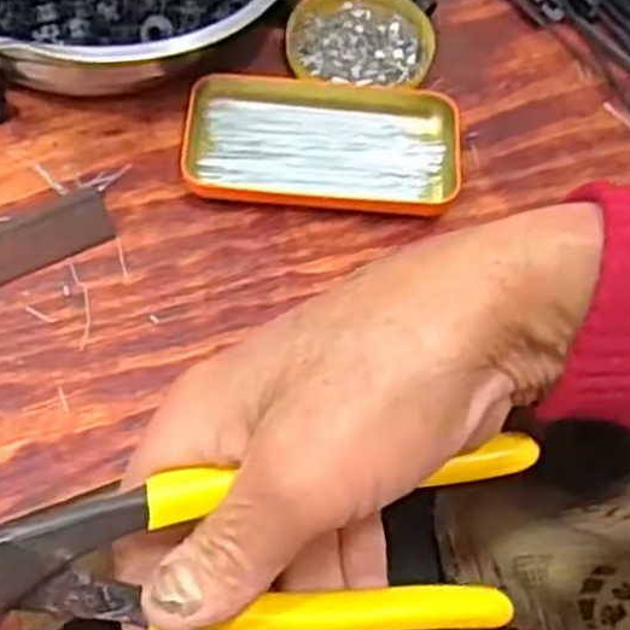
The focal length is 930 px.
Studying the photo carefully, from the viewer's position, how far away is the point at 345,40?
0.55 meters

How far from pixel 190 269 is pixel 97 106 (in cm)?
11.8

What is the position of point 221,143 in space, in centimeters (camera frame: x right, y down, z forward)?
(-5.2, -9.5, 51.3)

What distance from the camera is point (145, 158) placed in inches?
19.98

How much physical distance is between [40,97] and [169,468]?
13.44 inches

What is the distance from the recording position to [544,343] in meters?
0.23

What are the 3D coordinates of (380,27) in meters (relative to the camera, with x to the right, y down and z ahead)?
(0.039, -0.171, 0.561)

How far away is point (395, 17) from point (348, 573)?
1.271ft

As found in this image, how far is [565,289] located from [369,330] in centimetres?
4.7

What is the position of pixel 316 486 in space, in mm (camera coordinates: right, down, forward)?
(0, 39, 209)

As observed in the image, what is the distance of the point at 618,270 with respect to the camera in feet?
0.71

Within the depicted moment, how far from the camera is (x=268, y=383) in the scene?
222 millimetres

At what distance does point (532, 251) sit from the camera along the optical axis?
0.712ft

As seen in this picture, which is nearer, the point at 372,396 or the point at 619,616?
the point at 372,396

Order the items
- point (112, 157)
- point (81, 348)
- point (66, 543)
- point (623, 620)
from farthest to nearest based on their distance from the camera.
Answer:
point (623, 620) > point (112, 157) > point (81, 348) > point (66, 543)

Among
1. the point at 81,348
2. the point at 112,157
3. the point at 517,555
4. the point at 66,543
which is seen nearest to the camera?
the point at 66,543

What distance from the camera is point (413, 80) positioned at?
54.3cm

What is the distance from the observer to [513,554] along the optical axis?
988 mm

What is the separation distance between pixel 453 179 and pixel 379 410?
0.31 meters

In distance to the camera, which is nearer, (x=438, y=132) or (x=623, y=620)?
(x=438, y=132)

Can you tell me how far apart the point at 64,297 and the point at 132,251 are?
0.138ft

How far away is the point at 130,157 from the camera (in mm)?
506

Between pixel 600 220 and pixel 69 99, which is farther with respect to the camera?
pixel 69 99
